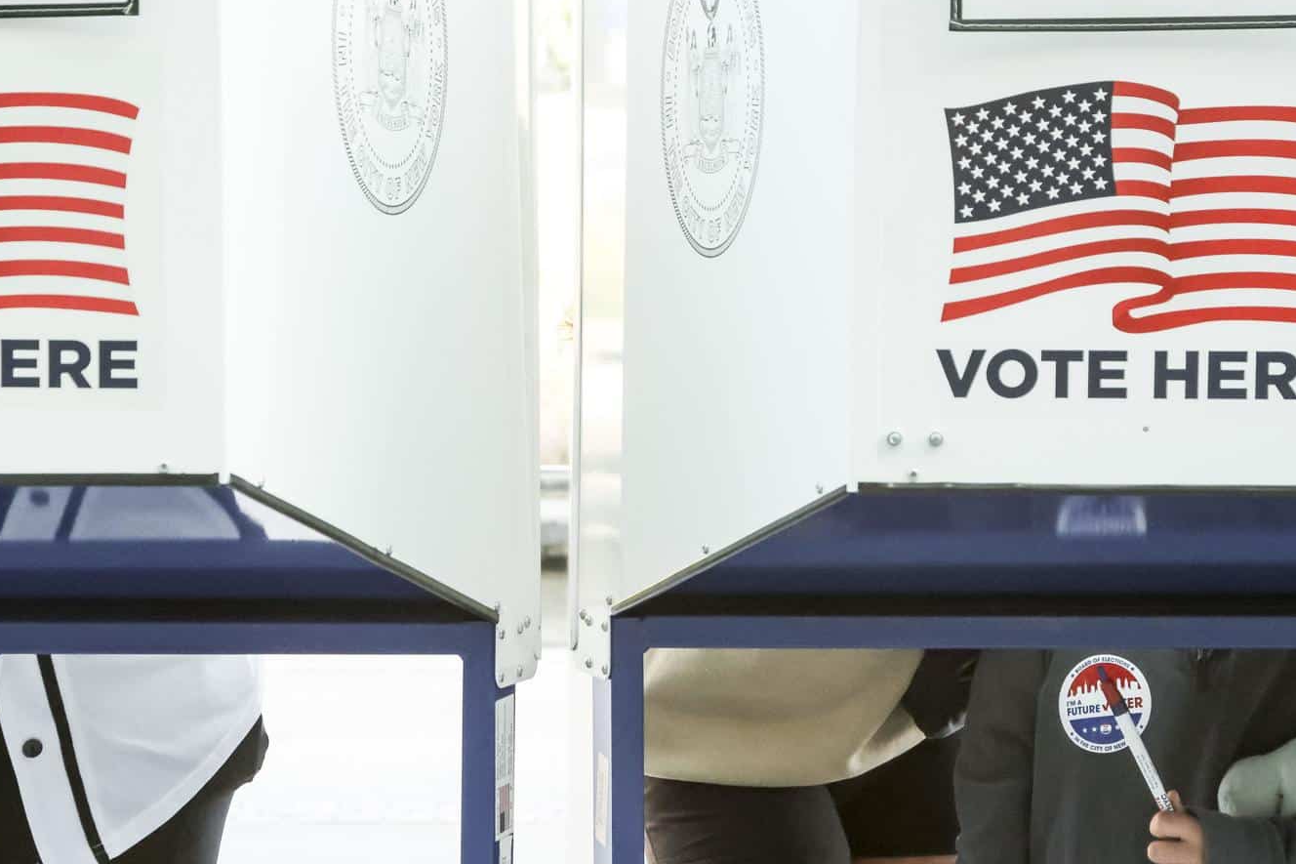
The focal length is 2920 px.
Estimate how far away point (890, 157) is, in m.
1.583
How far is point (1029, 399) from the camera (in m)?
1.596
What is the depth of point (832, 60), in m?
1.601
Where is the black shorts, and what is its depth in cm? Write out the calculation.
Pixel: (794, 829)
Edge pixels: (648, 858), (951, 795)
Size in the image = √((951 - 648)² + (858 - 795)²) = 309 px
Actual size ≈ 22.2 cm
Distance from the camera = focal length × actual size / size in the image = 2920 × 22.2 / 309 = 209.8 cm
